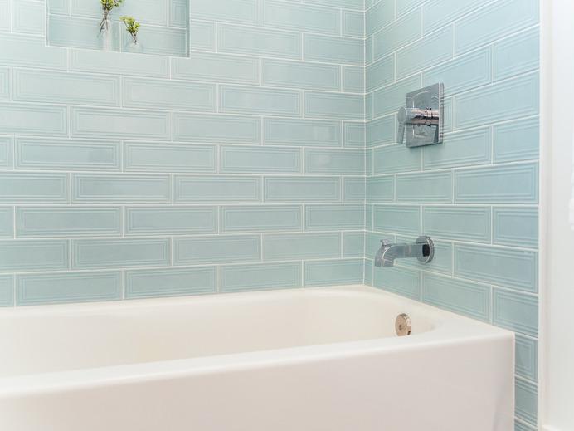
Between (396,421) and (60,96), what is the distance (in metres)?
1.51

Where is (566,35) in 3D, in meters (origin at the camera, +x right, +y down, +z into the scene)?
(0.67, -0.43, 1.28)

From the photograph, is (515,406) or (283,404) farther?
(515,406)

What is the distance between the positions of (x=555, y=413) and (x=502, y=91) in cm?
85

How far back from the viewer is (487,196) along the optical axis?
5.09ft

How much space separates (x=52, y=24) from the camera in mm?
1976

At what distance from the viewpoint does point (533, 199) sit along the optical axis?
137cm

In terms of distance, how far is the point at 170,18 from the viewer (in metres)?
2.10

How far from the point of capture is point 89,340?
1.85 metres

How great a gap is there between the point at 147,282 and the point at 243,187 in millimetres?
510

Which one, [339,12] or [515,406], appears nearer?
[515,406]

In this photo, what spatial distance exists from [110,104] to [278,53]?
0.68 meters

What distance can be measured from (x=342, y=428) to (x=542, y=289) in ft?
1.99

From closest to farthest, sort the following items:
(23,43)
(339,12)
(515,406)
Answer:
(515,406) → (23,43) → (339,12)

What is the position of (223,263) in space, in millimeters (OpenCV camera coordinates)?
(-246, 186, 2091)

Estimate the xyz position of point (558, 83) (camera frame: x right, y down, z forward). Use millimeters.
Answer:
(661, -321, 1299)

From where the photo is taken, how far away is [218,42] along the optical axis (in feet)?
6.78

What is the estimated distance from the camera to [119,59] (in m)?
1.95

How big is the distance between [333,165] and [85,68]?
1009 millimetres

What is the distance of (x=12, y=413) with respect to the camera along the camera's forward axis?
1.02m

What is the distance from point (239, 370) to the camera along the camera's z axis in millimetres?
1157

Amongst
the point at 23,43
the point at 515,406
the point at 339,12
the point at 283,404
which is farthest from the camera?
the point at 339,12

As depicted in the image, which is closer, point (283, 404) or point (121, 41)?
point (283, 404)
